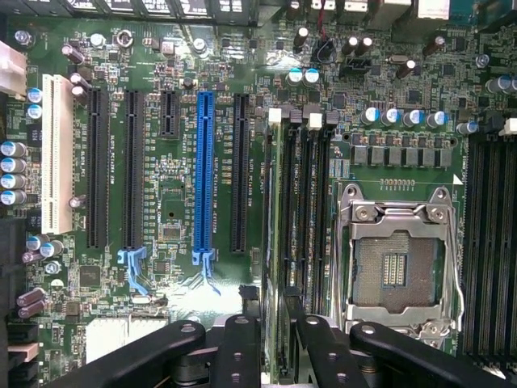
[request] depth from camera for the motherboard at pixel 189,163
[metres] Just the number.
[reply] 0.19
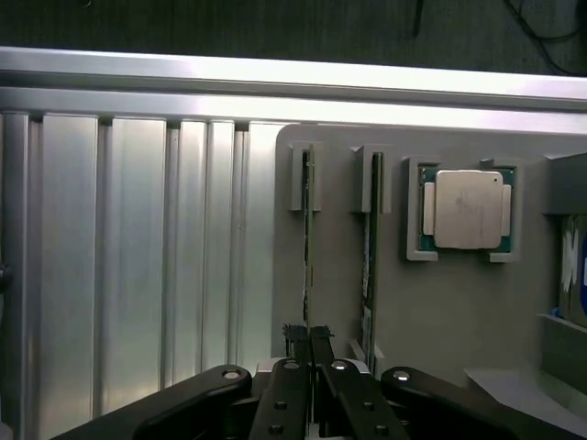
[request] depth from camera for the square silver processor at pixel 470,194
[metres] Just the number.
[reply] 0.19
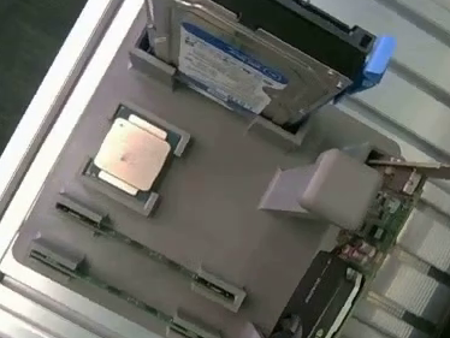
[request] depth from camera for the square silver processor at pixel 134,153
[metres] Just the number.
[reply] 0.32
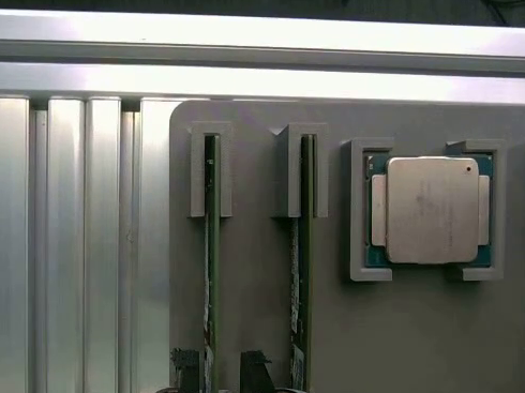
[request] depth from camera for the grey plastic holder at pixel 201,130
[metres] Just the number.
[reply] 0.16
